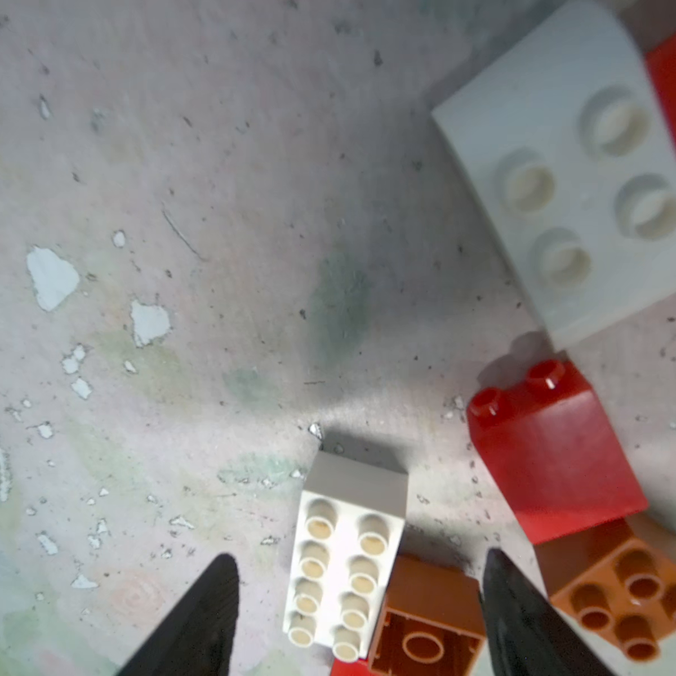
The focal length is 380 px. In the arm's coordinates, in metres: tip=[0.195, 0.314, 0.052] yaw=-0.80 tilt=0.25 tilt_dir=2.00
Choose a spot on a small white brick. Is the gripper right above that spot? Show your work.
Small white brick: at (354, 496)
Where the gripper would land: (364, 512)
Gap right in the image ~ -0.004 m
Gap up in the image ~ 0.003 m
Image right, in the arm's axes = (cos(yaw), sin(yaw)) = (cos(-0.80), sin(-0.80)) = (0.697, -0.717)
Image up, in the arm's axes = (-sin(yaw), cos(yaw)) = (0.717, 0.697)
Move = gap right * image right + gap up * image up = -0.004 * (0.697, -0.717) + 0.003 * (0.717, 0.697) = (-0.001, 0.005) m
Goal = tip + move = (0.195, 0.314) + (-0.001, 0.005) = (0.194, 0.319) m
Distance to move = sqrt((-0.001)**2 + 0.005**2) = 0.005 m
Lined up (within 0.02 m)? 0.005 < 0.02, so yes
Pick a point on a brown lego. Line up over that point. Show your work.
Brown lego: at (430, 630)
Where the gripper would land: (364, 512)
Gap right in the image ~ 0.022 m
Gap up in the image ~ -0.038 m
Image right, in the arm's axes = (cos(yaw), sin(yaw)) = (cos(-0.80), sin(-0.80)) = (0.697, -0.717)
Image up, in the arm's axes = (-sin(yaw), cos(yaw)) = (0.717, 0.697)
Move = gap right * image right + gap up * image up = 0.022 * (0.697, -0.717) + (-0.038) * (0.717, 0.697) = (-0.012, -0.042) m
Goal = tip + move = (0.195, 0.314) + (-0.012, -0.042) = (0.183, 0.272) m
Distance to move = sqrt((-0.012)**2 + (-0.042)**2) = 0.044 m
Lined up already (within 0.02 m)? 0.044 >= 0.02, so no
